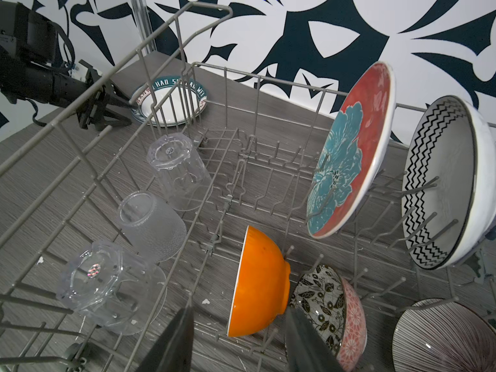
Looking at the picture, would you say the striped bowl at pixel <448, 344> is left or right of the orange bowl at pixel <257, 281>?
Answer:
Right.
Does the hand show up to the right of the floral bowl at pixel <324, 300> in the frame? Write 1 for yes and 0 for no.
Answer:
0
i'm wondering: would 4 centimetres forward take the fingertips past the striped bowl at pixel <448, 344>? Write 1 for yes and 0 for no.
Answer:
0
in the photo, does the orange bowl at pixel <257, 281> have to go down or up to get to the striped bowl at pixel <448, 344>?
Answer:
Down.
